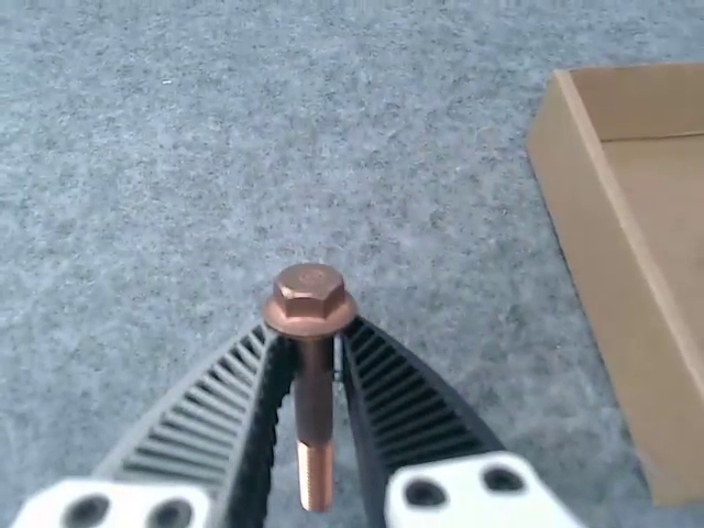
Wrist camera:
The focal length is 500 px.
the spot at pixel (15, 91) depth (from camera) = 23.5 cm
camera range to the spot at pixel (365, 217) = 19.9 cm
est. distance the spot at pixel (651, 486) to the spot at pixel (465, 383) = 6.0 cm
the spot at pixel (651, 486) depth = 14.7 cm
